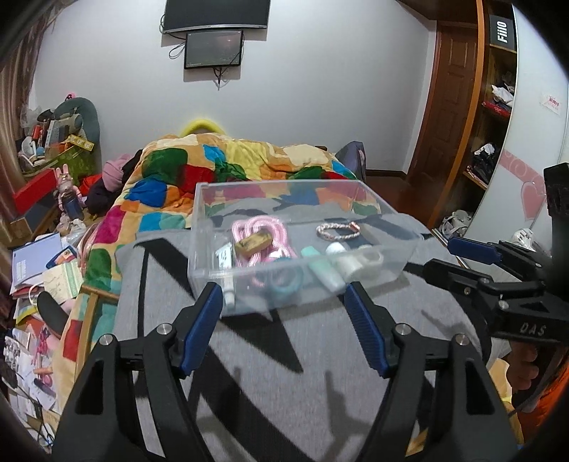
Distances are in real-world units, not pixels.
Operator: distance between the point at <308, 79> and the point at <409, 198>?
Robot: about 4.9 feet
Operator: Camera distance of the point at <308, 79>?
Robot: about 4.7 feet
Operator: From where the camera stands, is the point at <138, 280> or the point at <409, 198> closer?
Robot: the point at <138, 280>
